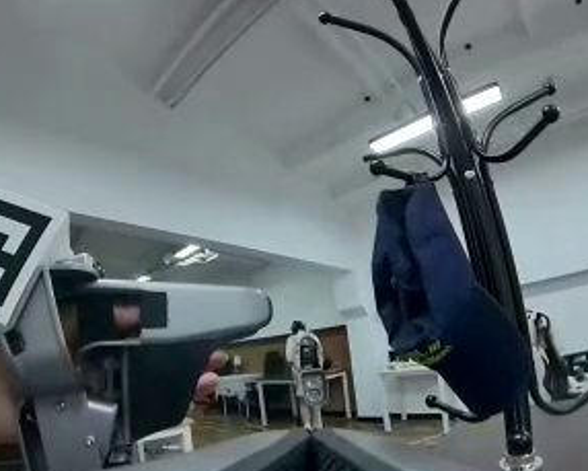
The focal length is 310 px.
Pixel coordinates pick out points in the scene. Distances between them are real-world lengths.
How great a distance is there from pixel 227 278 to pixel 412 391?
354.9cm

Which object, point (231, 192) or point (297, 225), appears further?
point (297, 225)

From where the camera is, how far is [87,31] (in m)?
1.949

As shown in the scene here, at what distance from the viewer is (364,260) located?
4020 millimetres

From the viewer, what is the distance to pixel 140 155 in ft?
8.045

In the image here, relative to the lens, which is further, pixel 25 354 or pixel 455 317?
pixel 455 317

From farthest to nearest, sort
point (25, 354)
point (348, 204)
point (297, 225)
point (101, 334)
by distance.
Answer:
point (348, 204)
point (297, 225)
point (101, 334)
point (25, 354)

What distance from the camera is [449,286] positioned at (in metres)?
0.284

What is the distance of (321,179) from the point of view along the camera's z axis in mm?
4040

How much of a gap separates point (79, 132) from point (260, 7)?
1604 millimetres

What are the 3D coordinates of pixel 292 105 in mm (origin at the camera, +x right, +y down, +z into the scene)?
(-16, -1282, 3014)

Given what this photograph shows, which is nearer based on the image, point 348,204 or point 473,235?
point 473,235

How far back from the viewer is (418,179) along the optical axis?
1.224 ft

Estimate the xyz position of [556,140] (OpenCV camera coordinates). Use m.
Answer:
(2.753, -1.102, 2.689)

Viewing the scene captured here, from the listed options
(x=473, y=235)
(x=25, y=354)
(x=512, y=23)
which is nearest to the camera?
(x=25, y=354)

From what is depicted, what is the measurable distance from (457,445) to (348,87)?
2898 mm

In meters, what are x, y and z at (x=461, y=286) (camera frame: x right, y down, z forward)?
(0.165, 0.048, 0.279)

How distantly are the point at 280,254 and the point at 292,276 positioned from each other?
1.451m

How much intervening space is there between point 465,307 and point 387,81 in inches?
114.80

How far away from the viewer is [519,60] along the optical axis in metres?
2.232

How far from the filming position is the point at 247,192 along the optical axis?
124.68 inches

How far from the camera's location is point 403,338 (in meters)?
0.325

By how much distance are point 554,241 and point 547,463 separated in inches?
116.71
